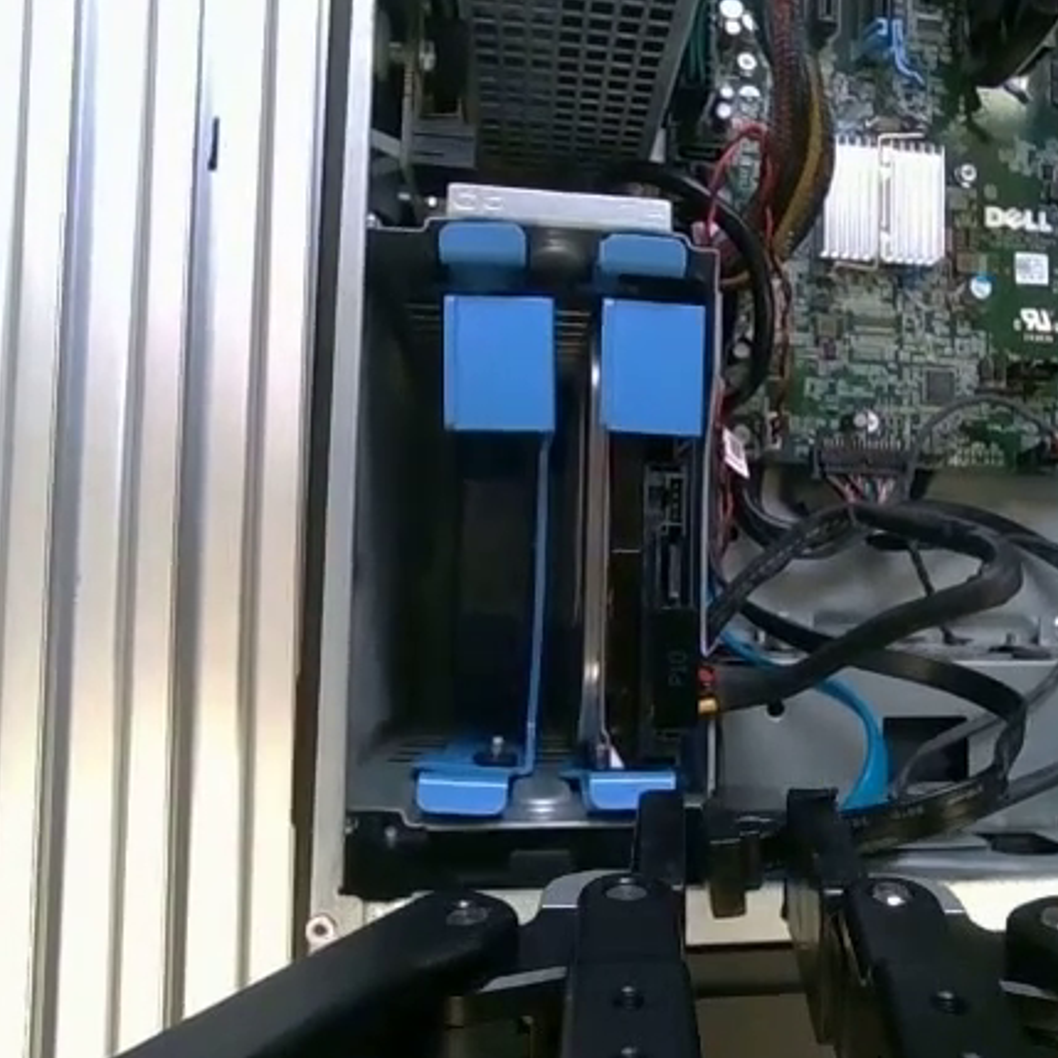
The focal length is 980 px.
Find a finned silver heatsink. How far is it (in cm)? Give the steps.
Position in the image: (889, 178)
Opposite edges: (882, 136), (882, 262)
Size in pixels = 262 − 136 = 126 px
Physical size ≈ 4.5 cm
Depth = focal length × physical size ÷ size in pixels = 980 × 4.5 ÷ 126 = 35.0 cm
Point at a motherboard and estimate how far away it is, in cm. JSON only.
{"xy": [1046, 252], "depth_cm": 35.4}
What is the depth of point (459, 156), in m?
0.205
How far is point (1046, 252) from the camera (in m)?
0.354
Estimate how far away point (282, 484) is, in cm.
33.1
